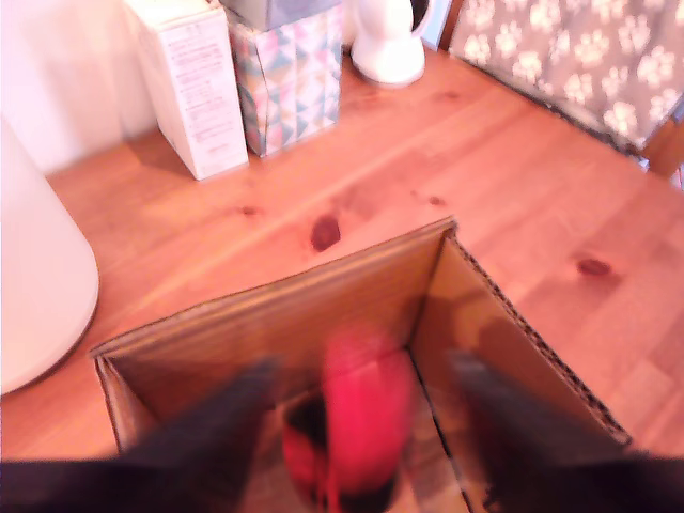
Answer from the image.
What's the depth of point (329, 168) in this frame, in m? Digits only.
0.472

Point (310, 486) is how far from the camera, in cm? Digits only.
28.9

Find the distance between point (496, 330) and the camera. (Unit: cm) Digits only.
22.0

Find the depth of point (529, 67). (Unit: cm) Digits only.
53.4

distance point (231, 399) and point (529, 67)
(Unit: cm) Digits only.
54.2

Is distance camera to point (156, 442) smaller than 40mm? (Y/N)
N.

